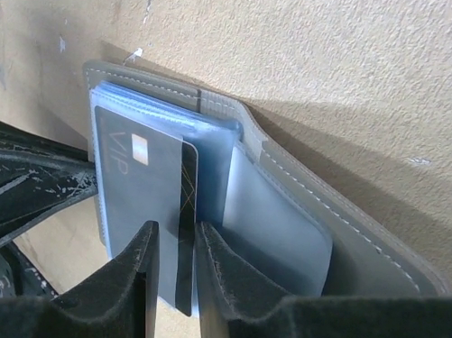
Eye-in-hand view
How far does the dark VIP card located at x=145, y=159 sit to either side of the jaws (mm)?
left by 12 mm
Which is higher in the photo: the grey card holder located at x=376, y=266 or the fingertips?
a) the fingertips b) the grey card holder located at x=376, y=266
a)
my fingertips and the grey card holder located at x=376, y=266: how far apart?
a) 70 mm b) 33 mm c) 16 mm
a)
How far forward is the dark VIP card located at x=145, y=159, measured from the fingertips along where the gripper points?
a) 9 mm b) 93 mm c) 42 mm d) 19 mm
d)
